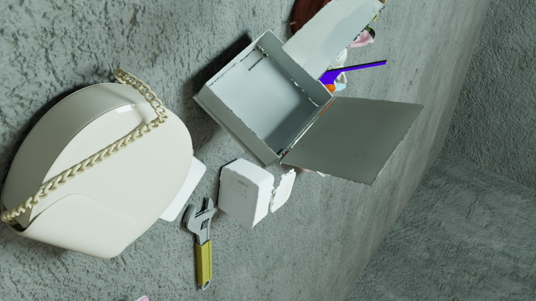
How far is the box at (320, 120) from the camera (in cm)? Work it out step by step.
Edge pixels: (205, 81), (383, 167)
True size across the view ≈ 29.5 cm
Apparent size = √((383 − 205)² + (167 − 81)²) = 198 px
Focal length ≈ 440 px
Distance = focal length × true size ÷ apparent size = 440 × 29.5 ÷ 198 = 65.6 cm
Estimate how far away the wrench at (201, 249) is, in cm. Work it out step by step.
Edge pixels: (206, 197), (201, 289)
True size across the view ≈ 18.6 cm
Apparent size = √((206 − 201)² + (289 − 197)²) = 92 px
Distance = focal length × true size ÷ apparent size = 440 × 18.6 ÷ 92 = 89.0 cm
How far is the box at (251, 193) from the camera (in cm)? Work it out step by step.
Edge pixels: (218, 192), (291, 192)
True size across the view ≈ 14.6 cm
Apparent size = 291 − 218 = 73 px
Distance = focal length × true size ÷ apparent size = 440 × 14.6 ÷ 73 = 88.0 cm
